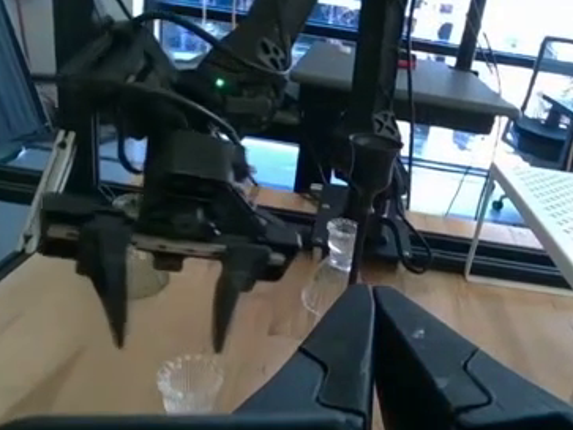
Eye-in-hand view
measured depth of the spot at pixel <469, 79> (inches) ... 48.4
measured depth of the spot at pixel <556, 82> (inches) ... 127.9
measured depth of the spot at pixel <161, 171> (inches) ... 14.0
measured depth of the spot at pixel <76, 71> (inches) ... 14.7
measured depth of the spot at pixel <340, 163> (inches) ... 24.3
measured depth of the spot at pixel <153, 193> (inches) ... 14.8
